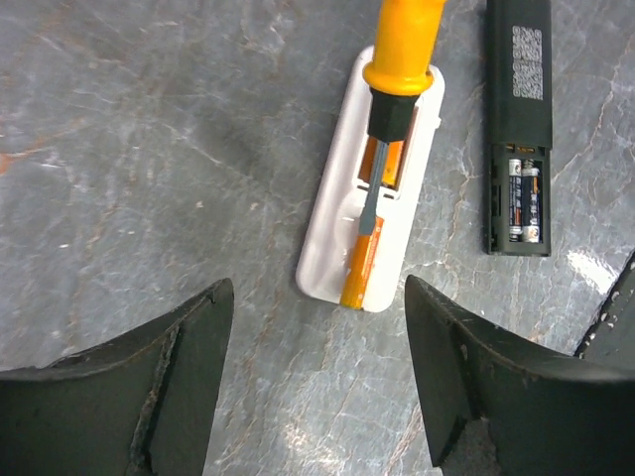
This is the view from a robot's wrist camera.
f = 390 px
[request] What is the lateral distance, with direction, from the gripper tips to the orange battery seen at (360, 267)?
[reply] 0.7 inches right
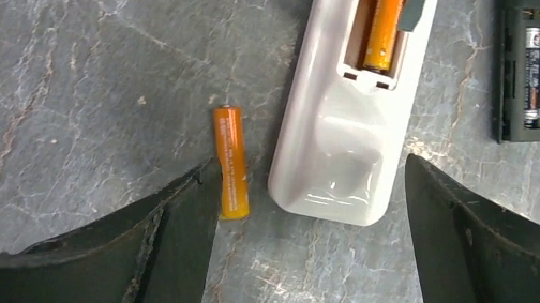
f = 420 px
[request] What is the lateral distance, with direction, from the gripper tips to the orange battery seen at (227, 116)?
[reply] 1.3 inches left
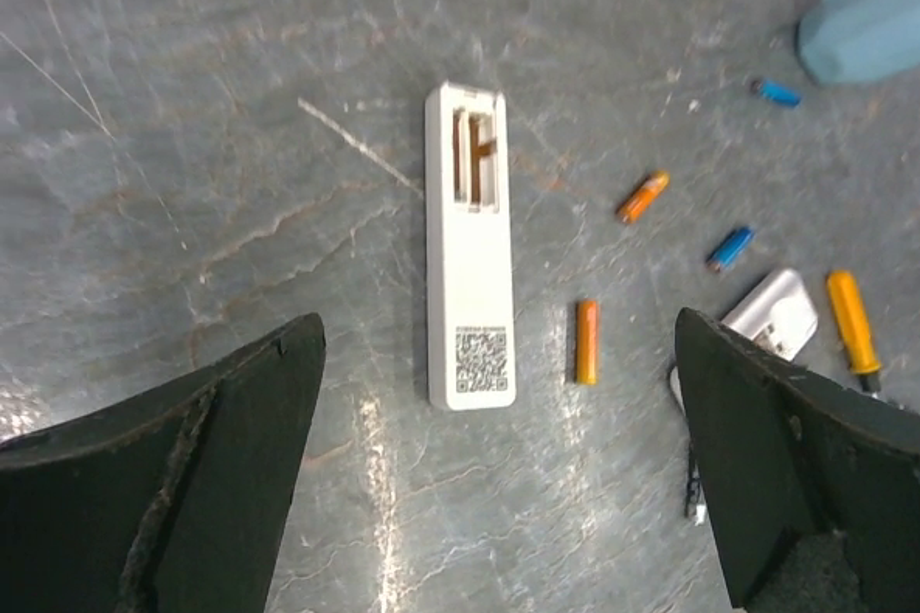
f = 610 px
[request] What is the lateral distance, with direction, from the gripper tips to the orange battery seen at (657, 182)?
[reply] 3.6 inches right
